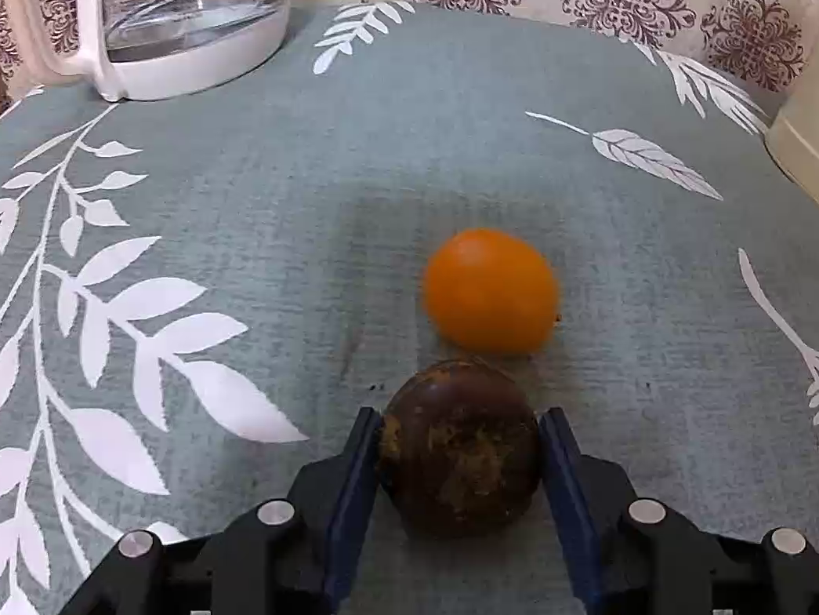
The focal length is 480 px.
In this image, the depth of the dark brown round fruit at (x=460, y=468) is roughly 0.103 meters.
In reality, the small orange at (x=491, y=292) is 0.039 meters wide.
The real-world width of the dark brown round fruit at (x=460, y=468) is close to 0.037 meters.
